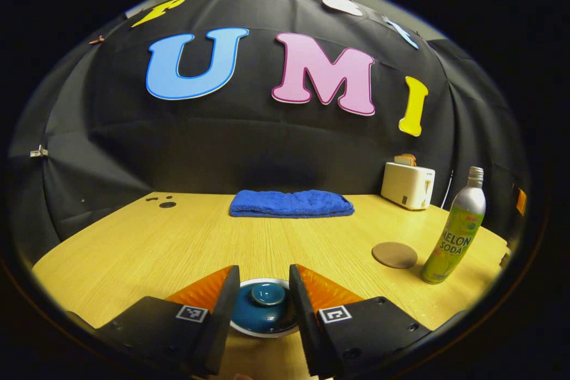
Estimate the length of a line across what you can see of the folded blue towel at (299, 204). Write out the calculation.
Actual size ≈ 35.7 cm
Opposite edges: (230, 204), (352, 204)
Size in pixels = 352 − 230 = 122 px
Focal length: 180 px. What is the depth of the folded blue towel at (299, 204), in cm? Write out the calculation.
Depth = focal length × actual size ÷ size in pixels = 180 × 35.7 ÷ 122 = 52.7 cm
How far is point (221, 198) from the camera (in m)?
0.604
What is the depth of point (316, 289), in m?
0.097
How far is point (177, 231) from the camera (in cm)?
33.6
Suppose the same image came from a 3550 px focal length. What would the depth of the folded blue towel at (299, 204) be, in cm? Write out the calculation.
Depth = focal length × actual size ÷ size in pixels = 3550 × 35.7 ÷ 122 = 1038.8 cm
